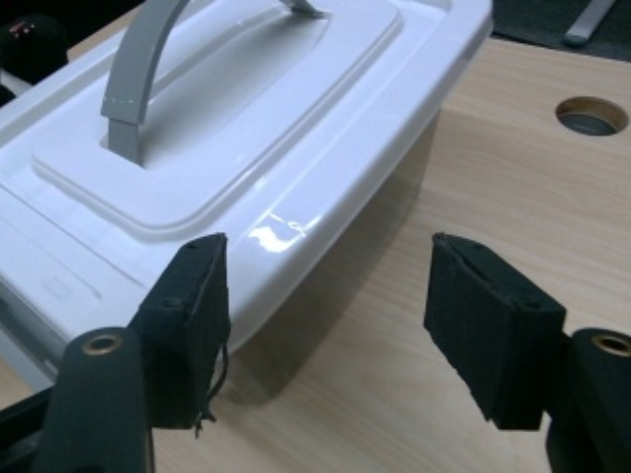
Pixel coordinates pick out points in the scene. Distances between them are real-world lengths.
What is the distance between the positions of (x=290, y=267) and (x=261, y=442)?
143 mm

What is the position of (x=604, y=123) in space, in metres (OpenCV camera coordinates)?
(0.228, -0.090, 0.350)

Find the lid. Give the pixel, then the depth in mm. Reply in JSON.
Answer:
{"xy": [219, 129], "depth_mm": 168}

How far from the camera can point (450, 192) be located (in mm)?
312

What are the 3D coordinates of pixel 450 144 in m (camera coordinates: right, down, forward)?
(0.105, -0.072, 0.341)

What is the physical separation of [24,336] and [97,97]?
0.11 meters

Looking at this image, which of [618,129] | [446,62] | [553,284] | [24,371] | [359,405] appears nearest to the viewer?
[24,371]

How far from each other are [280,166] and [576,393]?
0.12 m

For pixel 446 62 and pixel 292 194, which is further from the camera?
pixel 446 62

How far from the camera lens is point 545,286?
260mm

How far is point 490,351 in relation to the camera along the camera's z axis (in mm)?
78

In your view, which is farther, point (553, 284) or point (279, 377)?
point (553, 284)

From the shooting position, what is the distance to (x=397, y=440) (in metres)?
0.21

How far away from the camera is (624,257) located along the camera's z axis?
0.880 feet

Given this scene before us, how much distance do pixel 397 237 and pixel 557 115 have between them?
18.9 cm

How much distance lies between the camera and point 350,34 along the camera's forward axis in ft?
0.64

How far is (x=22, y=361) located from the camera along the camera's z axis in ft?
0.48

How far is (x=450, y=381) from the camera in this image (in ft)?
0.76
